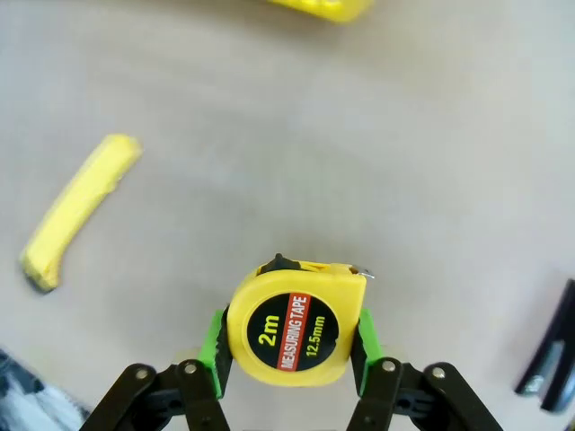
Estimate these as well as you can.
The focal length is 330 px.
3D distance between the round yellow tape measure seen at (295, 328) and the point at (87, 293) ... 17.2 centimetres
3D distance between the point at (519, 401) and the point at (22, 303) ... 47.7 centimetres
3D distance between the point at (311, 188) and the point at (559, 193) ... 20.2 centimetres
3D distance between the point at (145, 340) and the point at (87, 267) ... 6.9 centimetres
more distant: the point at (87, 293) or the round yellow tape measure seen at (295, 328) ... the point at (87, 293)
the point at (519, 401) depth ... 23.1 centimetres
